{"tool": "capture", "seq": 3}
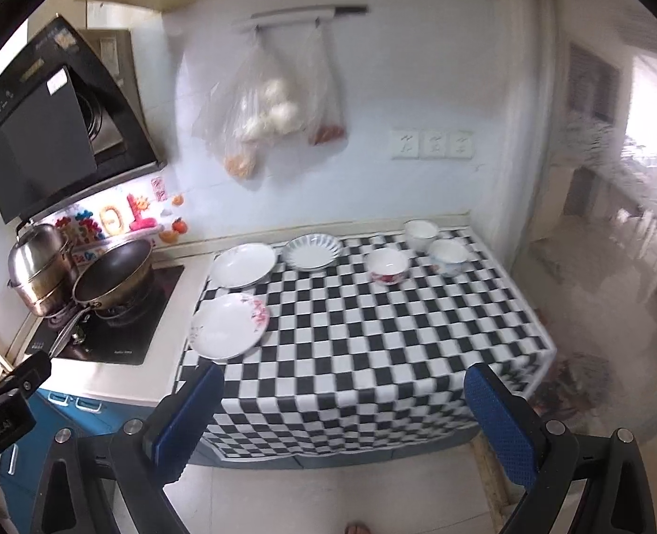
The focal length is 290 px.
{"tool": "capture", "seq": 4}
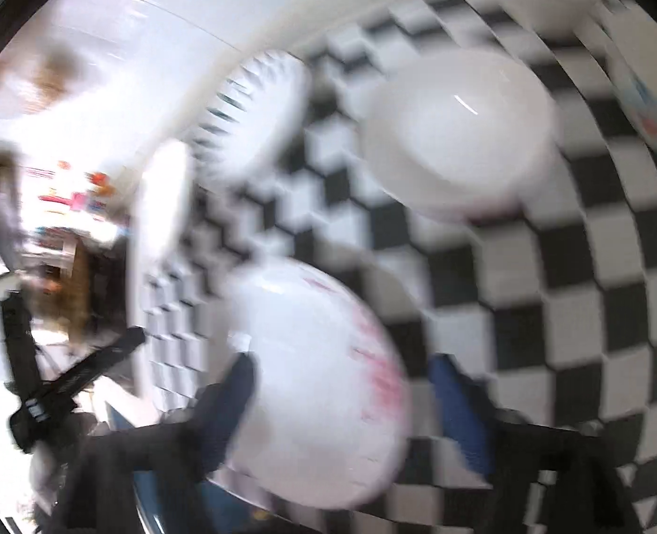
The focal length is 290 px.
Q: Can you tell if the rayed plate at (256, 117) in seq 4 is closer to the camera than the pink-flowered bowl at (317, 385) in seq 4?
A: no
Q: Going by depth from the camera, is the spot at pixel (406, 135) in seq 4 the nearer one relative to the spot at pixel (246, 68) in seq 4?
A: yes
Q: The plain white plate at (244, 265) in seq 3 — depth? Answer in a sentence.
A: The distance from the camera to the plain white plate at (244, 265) in seq 3 is 87.0 cm.
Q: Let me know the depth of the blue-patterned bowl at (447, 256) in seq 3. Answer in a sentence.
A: Measured from the camera, the blue-patterned bowl at (447, 256) in seq 3 is 76.2 cm away.
